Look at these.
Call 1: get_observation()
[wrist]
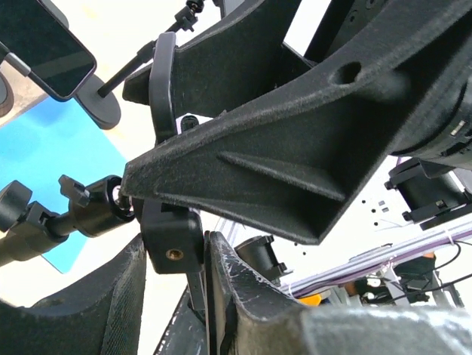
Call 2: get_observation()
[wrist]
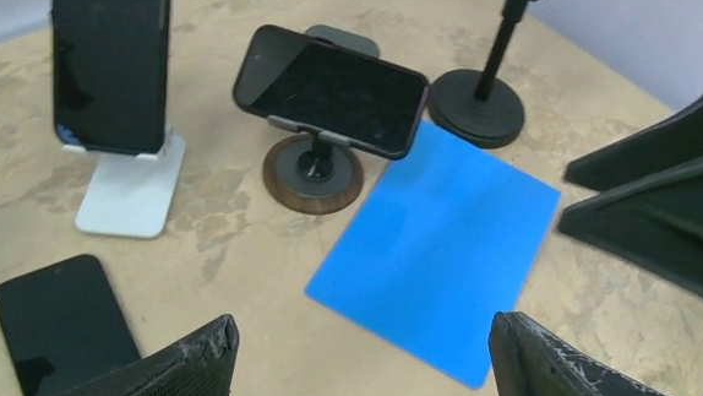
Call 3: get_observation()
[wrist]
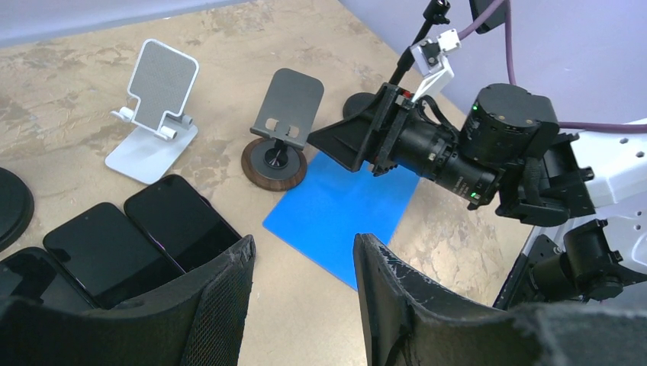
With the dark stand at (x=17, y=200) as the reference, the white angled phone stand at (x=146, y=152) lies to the right in the picture.
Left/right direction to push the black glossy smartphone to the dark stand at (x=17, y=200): left.
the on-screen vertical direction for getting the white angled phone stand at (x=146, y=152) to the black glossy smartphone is down
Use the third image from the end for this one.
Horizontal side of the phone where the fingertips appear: right
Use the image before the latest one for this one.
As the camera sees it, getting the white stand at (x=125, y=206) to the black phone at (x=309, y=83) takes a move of 0.15 meters right, 0.10 meters up and 0.01 meters back.
